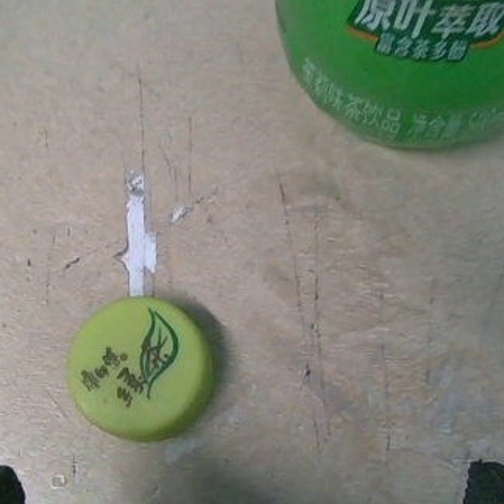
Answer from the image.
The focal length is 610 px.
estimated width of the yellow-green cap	3.0 cm
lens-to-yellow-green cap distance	12.5 cm
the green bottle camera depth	10.8 cm
